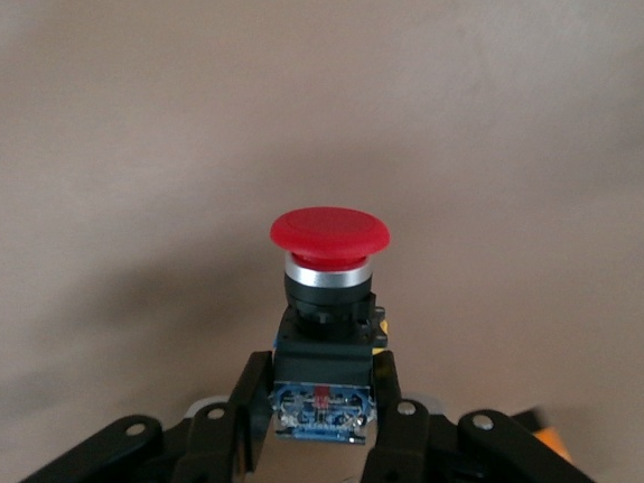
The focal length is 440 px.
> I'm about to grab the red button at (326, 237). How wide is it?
3.8 cm or so.
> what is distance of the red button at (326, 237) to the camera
13.5 cm, roughly.
